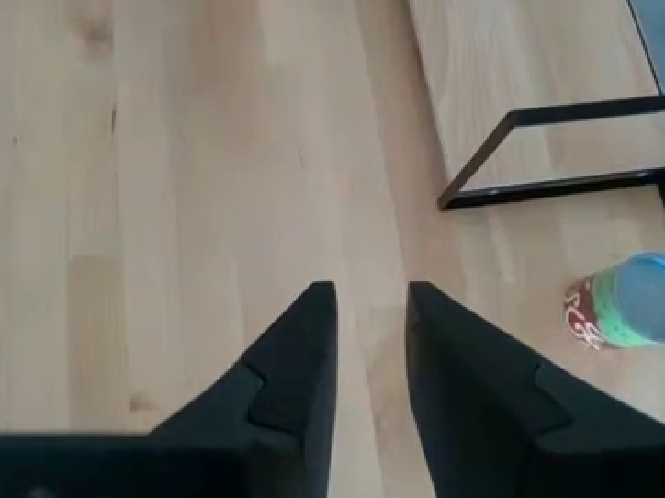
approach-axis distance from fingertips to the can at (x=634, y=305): 27.4 centimetres
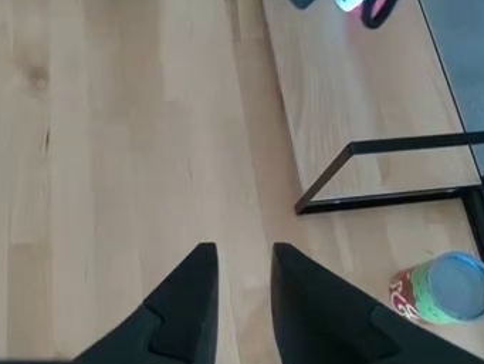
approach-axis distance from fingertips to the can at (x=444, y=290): 26.7 centimetres
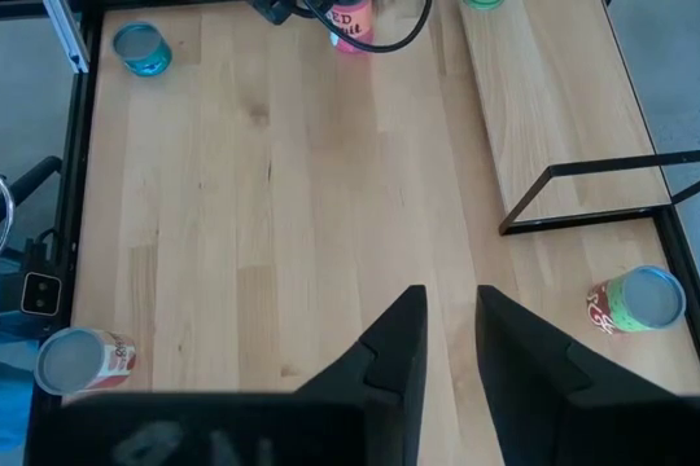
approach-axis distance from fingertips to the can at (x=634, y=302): 27.4 centimetres
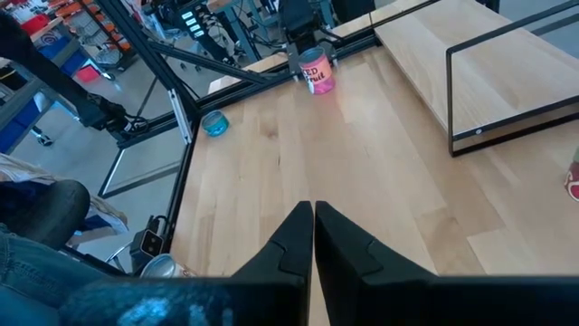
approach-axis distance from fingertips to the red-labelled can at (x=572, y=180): 20.9 centimetres
